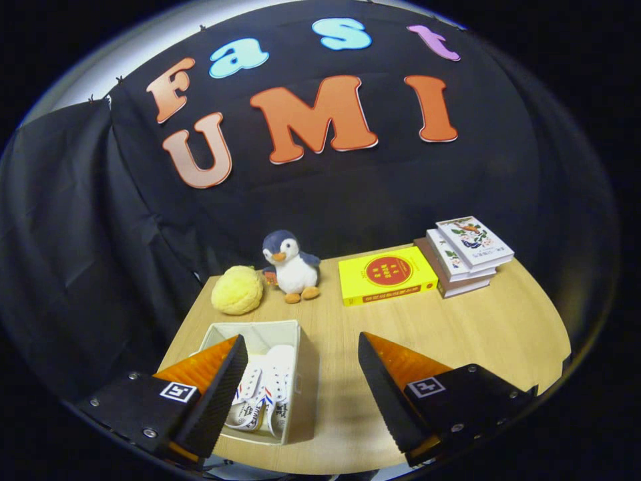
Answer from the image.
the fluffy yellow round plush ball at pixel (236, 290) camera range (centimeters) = 55
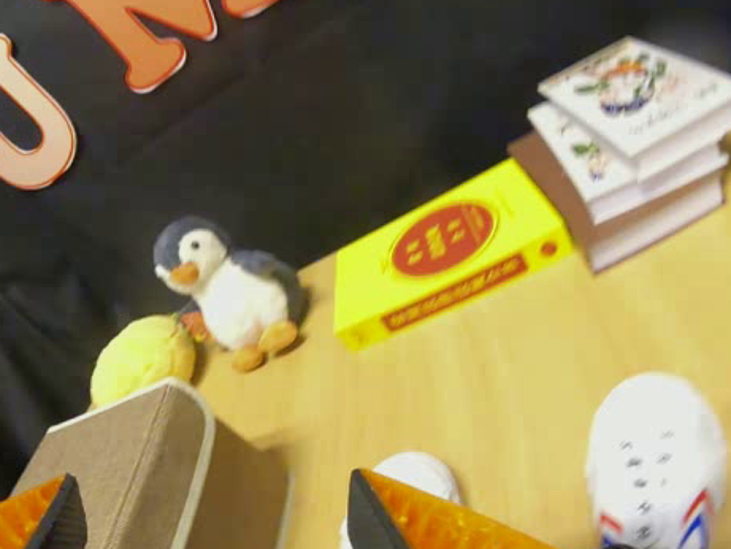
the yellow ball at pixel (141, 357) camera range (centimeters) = 62
